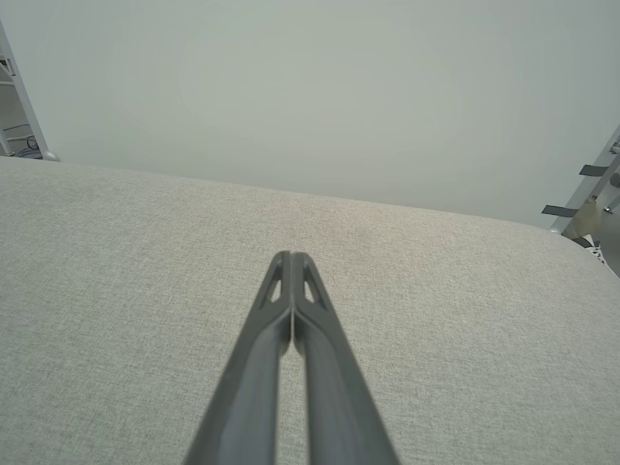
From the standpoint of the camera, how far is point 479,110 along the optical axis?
573 mm

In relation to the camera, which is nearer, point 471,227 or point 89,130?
point 471,227

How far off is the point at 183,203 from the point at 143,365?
8.75 inches

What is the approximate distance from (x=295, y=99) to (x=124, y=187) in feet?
1.128

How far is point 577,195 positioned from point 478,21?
39.6 centimetres

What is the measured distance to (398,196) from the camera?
0.691m

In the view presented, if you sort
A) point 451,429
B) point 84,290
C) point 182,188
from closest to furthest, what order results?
point 451,429
point 84,290
point 182,188

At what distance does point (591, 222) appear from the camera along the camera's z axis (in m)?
0.780

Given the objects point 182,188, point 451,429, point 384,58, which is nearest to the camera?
point 451,429

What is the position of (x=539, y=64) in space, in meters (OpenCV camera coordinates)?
(0.366, -0.268, 0.522)

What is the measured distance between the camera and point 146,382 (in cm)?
21.0

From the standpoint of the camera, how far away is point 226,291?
0.917ft

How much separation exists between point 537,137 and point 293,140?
44.1 cm

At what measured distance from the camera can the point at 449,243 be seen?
0.394 m

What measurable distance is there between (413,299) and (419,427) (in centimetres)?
11.5

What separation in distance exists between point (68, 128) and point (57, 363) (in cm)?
68.9

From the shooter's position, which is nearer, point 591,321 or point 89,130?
point 591,321

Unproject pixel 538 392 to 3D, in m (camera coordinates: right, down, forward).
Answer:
(0.174, 0.122, 0.251)

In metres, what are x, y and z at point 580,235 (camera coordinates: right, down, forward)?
(0.627, 0.007, 0.774)

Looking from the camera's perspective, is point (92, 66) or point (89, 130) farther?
point (89, 130)

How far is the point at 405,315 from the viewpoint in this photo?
28.9 centimetres

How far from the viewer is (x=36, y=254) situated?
28.4 centimetres

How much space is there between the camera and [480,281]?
34.1cm
